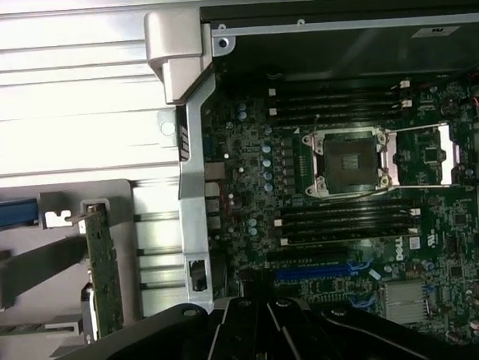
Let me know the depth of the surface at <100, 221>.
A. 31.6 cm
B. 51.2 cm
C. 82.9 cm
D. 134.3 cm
A.
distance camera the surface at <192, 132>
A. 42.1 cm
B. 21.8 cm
B.
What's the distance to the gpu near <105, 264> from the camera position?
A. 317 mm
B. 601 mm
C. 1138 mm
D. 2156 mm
A.
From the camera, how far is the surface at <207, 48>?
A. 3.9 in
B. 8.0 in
B.
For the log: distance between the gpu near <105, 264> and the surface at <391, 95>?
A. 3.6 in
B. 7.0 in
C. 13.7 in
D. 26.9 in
C.
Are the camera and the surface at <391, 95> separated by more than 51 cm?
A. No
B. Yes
A.
